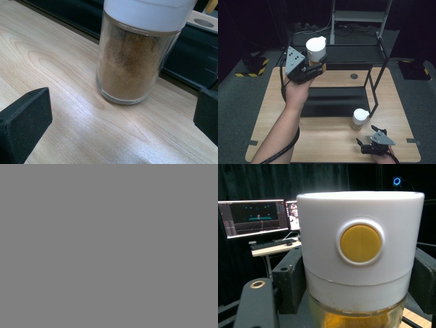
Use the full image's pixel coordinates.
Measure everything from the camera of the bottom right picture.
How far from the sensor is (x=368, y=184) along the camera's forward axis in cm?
151.5

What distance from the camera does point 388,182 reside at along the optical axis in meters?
1.351

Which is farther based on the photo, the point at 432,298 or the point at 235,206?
the point at 235,206

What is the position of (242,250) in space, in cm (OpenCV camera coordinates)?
(-86.1, 4.6, 159.3)

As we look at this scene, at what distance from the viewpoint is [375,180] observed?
4.658ft

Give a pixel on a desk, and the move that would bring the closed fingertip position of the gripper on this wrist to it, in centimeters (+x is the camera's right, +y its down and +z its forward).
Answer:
(269,249), offset (-49.8, 1.8, 117.2)

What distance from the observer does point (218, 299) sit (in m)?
1.581

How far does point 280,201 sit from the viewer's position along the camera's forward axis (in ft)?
4.826

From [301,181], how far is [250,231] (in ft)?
2.745

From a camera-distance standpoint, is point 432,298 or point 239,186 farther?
point 239,186

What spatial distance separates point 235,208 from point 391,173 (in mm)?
1411

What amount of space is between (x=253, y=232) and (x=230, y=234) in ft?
0.557

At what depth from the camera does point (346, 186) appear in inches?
78.84

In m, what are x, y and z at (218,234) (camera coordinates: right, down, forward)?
(-1.022, -0.112, 1.480)

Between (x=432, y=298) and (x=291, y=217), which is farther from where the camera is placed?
(x=291, y=217)

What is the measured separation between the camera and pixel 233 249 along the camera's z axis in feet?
5.105

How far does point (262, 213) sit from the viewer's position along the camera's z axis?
142.1cm
